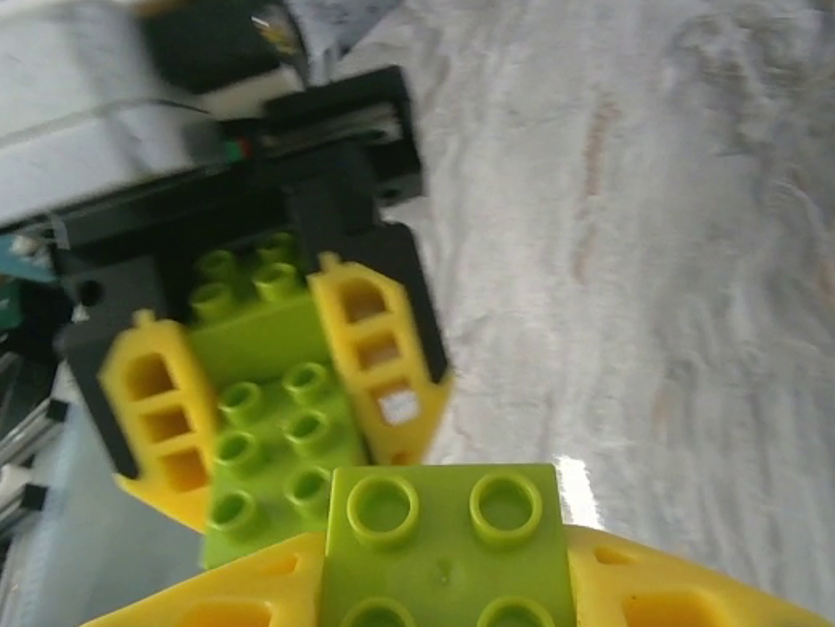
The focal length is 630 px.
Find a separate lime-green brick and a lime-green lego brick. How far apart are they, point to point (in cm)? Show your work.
Separate lime-green brick: at (447, 606), depth ≈ 7.6 cm
Lime-green lego brick: at (292, 430), depth ≈ 13.5 cm
Offset in the image plane ≈ 3.5 cm
Depth offset = 13.5 - 7.6 = 5.9 cm
Distance = sqrt(offset in the image plane^2 + depth offset^2) = sqrt(3.5^2 + 5.9^2) = 6.9 cm
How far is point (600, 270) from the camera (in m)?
0.320
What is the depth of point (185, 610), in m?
0.071
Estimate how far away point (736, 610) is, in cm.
7.0
